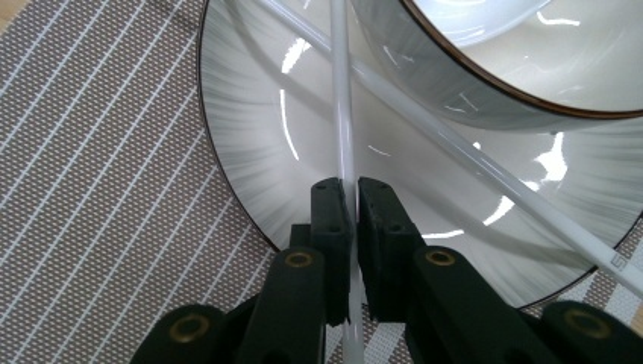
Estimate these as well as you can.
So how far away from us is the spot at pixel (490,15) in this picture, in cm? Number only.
11.6

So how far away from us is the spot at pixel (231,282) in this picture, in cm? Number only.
13.9

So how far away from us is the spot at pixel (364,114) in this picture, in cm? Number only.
14.0

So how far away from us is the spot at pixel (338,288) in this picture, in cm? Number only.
7.7

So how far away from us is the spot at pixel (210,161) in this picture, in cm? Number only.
14.1

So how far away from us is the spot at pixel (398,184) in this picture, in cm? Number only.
14.1

